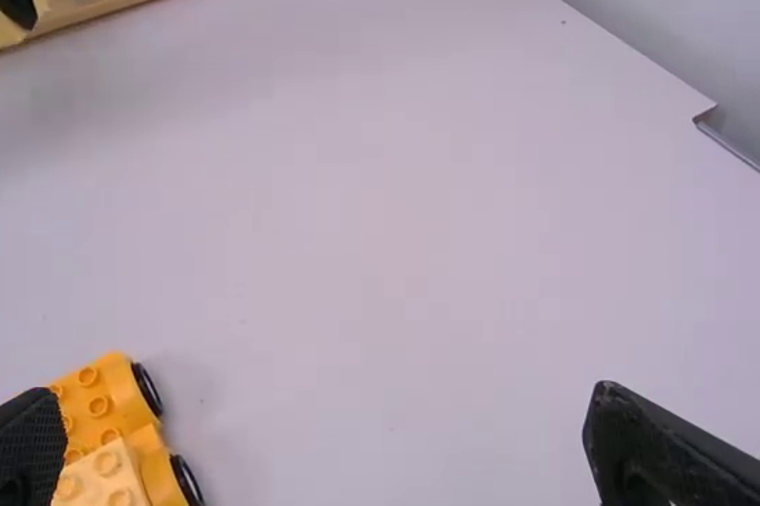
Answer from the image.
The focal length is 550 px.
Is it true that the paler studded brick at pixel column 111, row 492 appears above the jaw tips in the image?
No
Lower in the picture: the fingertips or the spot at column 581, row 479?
The spot at column 581, row 479
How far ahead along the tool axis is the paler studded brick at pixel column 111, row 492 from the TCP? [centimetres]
~6.3 centimetres
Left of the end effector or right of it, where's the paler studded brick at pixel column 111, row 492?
Left
